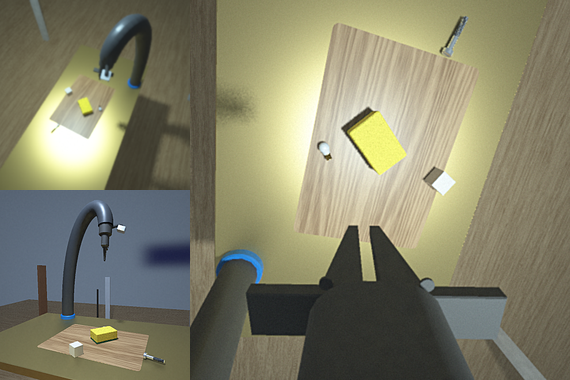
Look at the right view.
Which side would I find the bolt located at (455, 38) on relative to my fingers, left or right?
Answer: right
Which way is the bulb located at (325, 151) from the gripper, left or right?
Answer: left
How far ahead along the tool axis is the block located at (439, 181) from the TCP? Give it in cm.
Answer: 33.1
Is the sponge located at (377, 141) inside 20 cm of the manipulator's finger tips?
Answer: No
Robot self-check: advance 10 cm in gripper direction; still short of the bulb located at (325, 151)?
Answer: Yes
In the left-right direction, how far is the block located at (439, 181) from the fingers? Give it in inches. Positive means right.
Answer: +6.7
